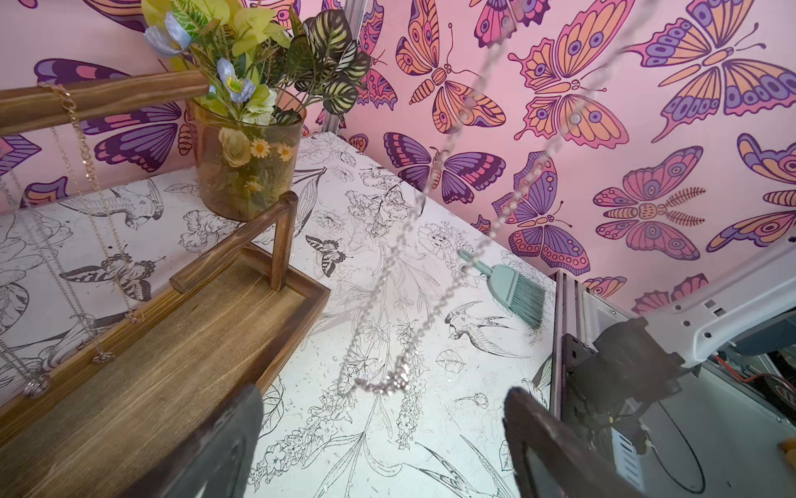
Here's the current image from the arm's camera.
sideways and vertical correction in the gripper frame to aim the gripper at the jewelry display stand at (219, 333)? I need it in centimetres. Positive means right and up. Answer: [-19.6, -15.0]
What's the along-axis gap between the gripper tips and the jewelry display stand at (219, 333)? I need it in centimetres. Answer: 18.9
